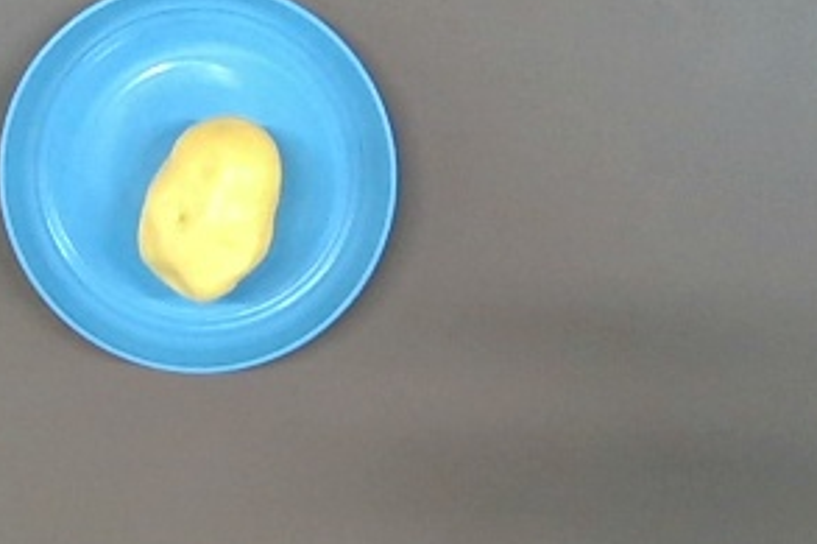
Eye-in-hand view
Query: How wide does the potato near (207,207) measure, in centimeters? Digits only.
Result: 6.2
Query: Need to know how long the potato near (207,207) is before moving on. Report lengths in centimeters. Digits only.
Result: 8.9
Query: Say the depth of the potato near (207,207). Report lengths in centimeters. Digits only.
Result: 51.5
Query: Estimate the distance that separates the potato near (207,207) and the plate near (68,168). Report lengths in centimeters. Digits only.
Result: 8.6
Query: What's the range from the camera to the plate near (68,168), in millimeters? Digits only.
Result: 552
